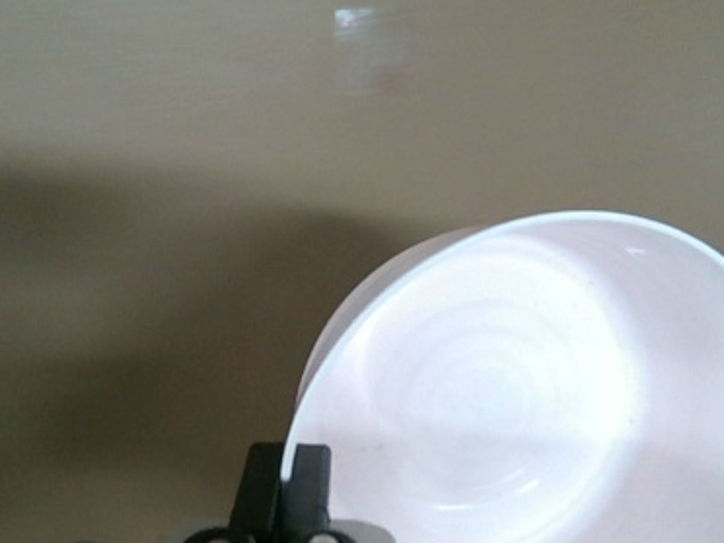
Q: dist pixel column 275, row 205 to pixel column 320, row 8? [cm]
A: 6.8cm
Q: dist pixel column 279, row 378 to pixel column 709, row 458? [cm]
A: 14.4cm
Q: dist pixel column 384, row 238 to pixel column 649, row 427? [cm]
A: 11.3cm
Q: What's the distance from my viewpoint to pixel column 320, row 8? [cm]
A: 24.7cm
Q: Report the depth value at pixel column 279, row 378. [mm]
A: 275mm
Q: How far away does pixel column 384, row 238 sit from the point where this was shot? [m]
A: 0.276m
